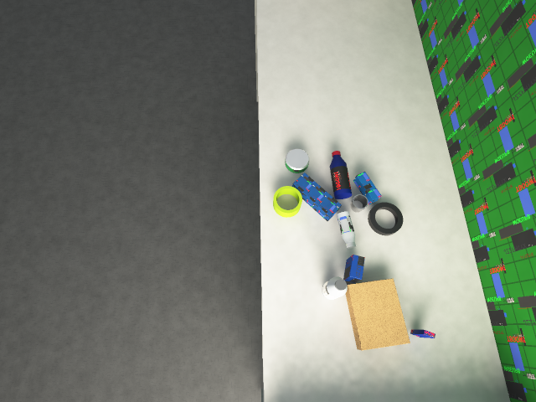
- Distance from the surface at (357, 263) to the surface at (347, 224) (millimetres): 139 millimetres
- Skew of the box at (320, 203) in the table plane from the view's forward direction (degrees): 48°
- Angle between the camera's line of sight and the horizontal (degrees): 69°
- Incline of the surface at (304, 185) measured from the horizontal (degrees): 1°
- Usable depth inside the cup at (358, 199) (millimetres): 42 millimetres
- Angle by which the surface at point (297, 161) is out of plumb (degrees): 90°
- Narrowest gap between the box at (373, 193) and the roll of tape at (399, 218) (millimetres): 13 millimetres
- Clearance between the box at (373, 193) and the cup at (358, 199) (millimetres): 15 millimetres
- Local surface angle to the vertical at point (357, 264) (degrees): 90°
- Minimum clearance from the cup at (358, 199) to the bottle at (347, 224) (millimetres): 22 millimetres
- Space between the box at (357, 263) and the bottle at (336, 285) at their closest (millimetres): 25 millimetres
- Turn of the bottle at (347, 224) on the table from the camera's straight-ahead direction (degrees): 12°
